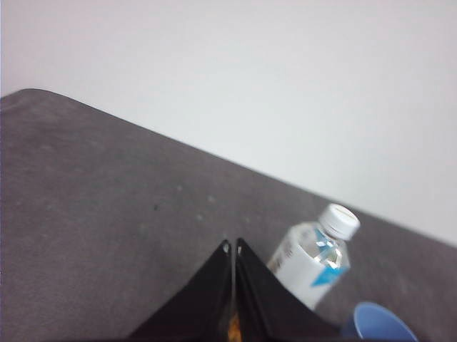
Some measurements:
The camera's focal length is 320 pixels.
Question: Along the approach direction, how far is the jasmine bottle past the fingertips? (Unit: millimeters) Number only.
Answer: 139

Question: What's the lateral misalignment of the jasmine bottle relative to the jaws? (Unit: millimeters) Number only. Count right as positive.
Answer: +71

